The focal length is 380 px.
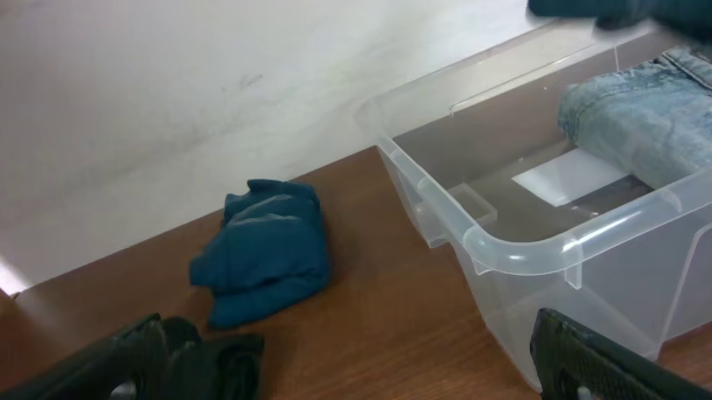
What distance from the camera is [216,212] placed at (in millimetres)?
644

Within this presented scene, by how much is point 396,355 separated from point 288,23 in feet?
1.533

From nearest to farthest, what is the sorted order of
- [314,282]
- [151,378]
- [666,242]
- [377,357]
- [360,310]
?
[151,378]
[666,242]
[377,357]
[360,310]
[314,282]

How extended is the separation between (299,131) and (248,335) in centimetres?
36.3

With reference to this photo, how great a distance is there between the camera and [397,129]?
1.274 ft

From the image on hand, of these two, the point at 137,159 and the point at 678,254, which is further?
the point at 137,159

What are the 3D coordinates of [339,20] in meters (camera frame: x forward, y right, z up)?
(0.546, -0.025, 0.262)

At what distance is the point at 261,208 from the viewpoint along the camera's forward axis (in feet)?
1.403

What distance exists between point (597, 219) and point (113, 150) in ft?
2.129

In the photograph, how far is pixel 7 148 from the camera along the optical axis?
0.558 metres

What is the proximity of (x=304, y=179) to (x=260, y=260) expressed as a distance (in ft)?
0.928

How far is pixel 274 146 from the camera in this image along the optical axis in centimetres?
61.6

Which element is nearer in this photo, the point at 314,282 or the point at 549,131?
the point at 314,282

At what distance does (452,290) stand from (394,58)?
0.395 metres

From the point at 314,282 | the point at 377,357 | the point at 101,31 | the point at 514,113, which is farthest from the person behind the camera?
the point at 101,31

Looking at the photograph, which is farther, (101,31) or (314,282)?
(101,31)

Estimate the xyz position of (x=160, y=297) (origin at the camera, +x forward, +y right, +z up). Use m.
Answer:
(0.478, -0.250, -0.125)

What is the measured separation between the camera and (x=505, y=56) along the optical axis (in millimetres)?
374

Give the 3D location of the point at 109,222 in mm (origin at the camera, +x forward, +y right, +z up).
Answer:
(631, -419, -37)

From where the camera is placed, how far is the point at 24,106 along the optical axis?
537mm

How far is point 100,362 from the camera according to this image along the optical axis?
7.0 cm

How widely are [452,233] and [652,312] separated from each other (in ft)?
0.400

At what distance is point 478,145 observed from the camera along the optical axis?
1.362ft
